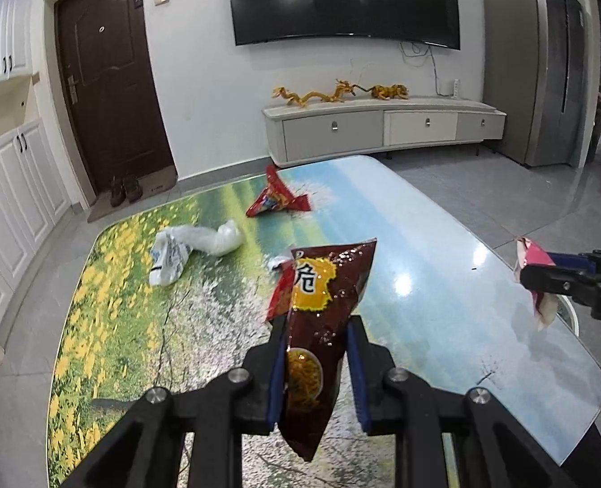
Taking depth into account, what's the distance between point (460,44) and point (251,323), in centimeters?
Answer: 234.5
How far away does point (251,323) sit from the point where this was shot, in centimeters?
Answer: 25.7
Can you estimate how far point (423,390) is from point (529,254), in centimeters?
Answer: 16.0
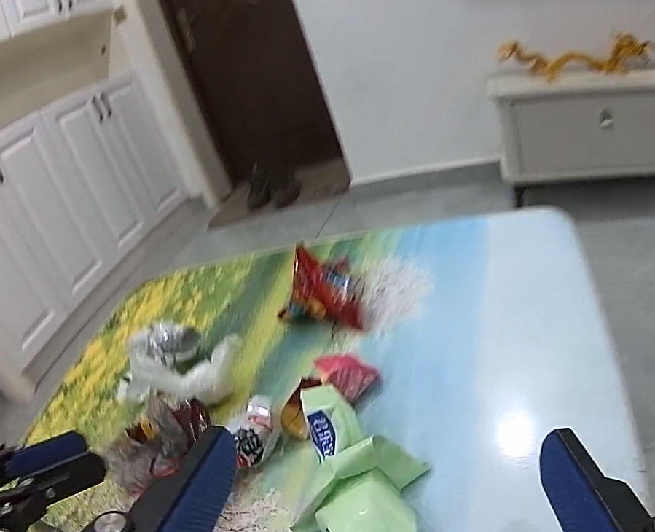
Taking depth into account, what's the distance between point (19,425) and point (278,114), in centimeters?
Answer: 196.0
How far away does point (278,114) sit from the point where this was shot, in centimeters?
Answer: 237.2
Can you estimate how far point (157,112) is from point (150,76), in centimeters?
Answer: 21.4
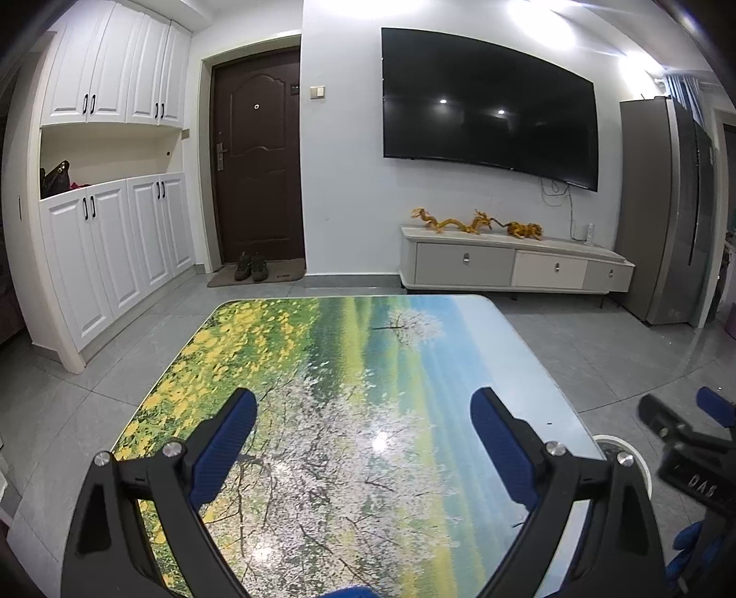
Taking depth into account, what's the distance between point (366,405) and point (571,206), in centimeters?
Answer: 206.9
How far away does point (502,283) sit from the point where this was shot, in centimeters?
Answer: 148.7
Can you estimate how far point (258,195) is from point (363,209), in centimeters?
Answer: 111.4
